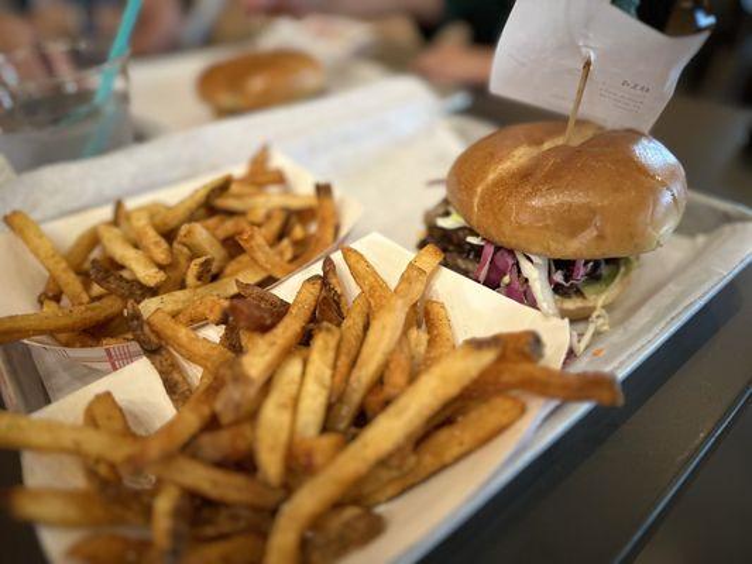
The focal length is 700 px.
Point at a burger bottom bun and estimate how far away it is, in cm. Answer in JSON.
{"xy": [590, 303], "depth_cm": 31.0}
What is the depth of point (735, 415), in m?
0.278
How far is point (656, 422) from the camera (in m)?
0.273
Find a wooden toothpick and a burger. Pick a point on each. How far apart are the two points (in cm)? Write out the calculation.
Wooden toothpick: pixel (577, 99), depth ≈ 30.5 cm
Burger: pixel (556, 212), depth ≈ 28.5 cm
Difference across the image ≈ 5.3 cm
Depth difference = 30.5 - 28.5 = 2.0 cm
Distance = √(difference across the image² + depth difference²) = √(5.3² + 2.0²) = 5.7 cm
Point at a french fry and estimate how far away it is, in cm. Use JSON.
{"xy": [449, 446], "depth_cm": 22.6}
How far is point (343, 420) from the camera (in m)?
0.233
